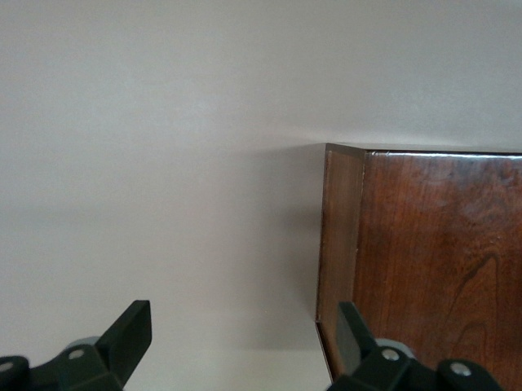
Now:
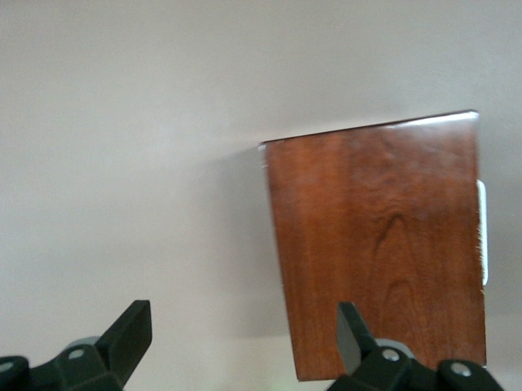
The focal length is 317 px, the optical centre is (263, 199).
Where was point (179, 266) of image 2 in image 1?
[194, 264]
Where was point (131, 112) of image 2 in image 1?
[170, 78]
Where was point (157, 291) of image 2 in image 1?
[161, 287]
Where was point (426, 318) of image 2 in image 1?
[494, 365]
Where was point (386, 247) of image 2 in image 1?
[471, 286]
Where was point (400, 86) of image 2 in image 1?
[472, 109]
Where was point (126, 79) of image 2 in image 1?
[170, 38]
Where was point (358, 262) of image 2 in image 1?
[438, 298]
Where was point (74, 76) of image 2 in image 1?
[105, 21]
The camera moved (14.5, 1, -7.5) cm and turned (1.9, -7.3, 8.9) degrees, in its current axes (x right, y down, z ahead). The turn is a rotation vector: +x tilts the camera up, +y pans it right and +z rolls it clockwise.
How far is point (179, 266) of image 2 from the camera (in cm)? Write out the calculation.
Same point in image 1: (194, 264)
Lens distortion: small
Corrected for the turn = (194, 264) rotated by (-1.9, 7.3, -8.9) degrees = (246, 281)
Parallax in x = 246 - 179 = 67 px
Pixels from centre = 246 - 263 = -17 px
Depth = (focal length * move right - pixels from centre * move ahead) / parallax = (317 * 14.5 - (-17) * (-7.5)) / 67 = (4596.5 - 127.5) / 67 = 4469 / 67 = 66.7 cm
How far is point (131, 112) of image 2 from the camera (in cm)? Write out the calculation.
Same point in image 1: (170, 78)
Lens distortion: small
Corrected for the turn = (170, 78) rotated by (-1.9, 7.3, -8.9) degrees = (197, 105)
Parallax in x = 197 - 131 = 66 px
Pixels from centre = 197 - 263 = -66 px
Depth = (focal length * move right - pixels from centre * move ahead) / parallax = (317 * 14.5 - (-66) * (-7.5)) / 66 = (4596.5 - 495) / 66 = 4101.5 / 66 = 62.1 cm
